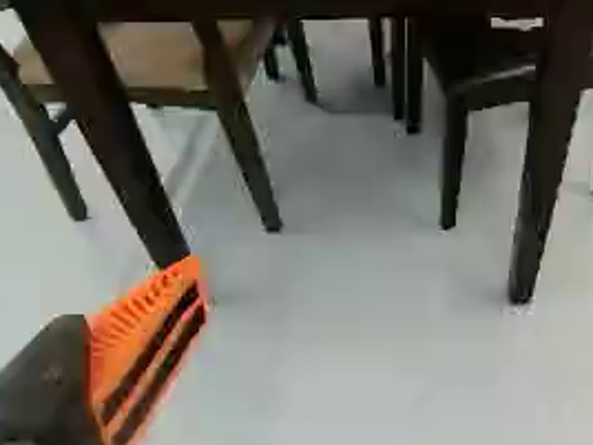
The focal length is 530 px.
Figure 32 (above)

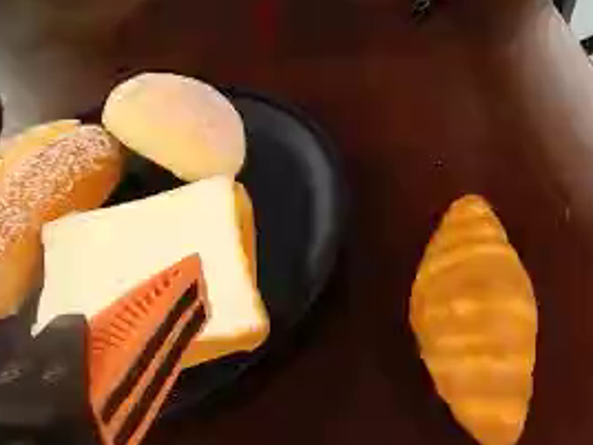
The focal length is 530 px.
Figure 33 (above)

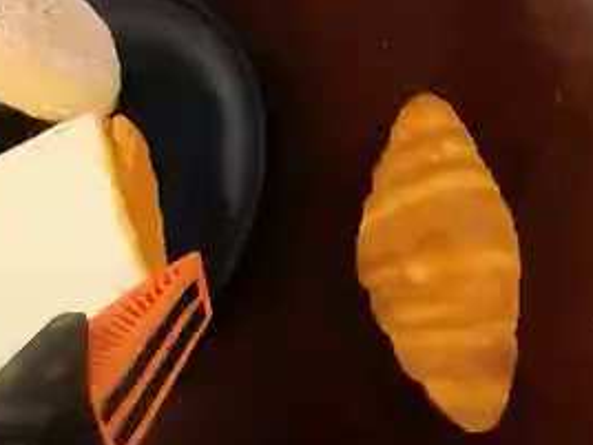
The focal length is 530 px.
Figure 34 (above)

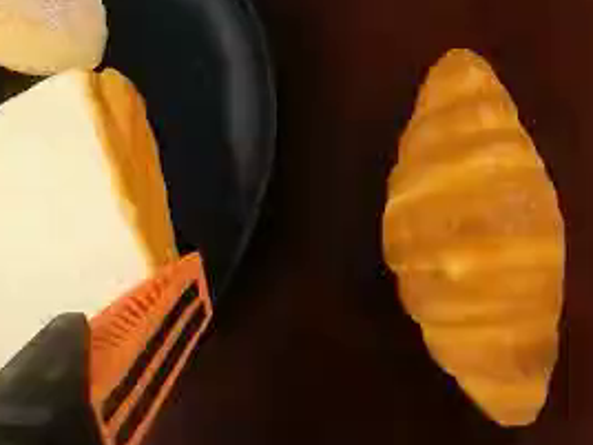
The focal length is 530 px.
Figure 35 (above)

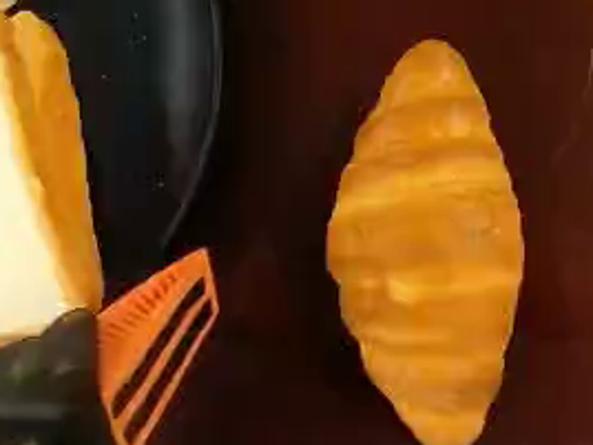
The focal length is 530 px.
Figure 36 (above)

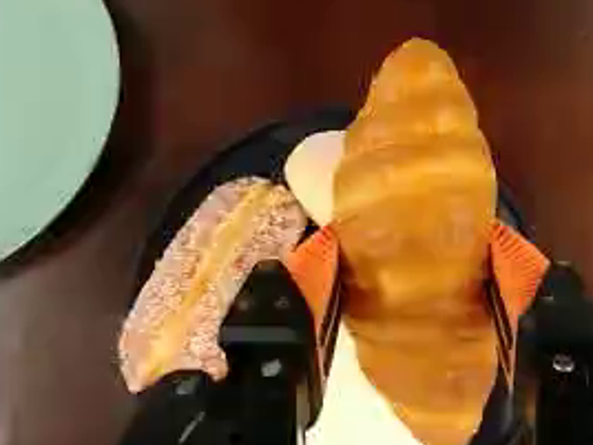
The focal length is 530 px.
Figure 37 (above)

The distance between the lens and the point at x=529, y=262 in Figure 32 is 94 centimetres.
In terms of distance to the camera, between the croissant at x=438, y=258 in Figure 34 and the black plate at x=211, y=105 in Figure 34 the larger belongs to the black plate.
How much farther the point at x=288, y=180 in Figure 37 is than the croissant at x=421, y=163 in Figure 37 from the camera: 16 centimetres.
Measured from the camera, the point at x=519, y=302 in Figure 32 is 104 centimetres away.
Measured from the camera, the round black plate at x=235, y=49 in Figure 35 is 25 centimetres away.
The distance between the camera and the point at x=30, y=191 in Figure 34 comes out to 26 centimetres.
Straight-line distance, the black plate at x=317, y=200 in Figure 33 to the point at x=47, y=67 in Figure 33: 31 centimetres.
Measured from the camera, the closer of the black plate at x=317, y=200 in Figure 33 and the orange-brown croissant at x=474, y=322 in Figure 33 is the orange-brown croissant.
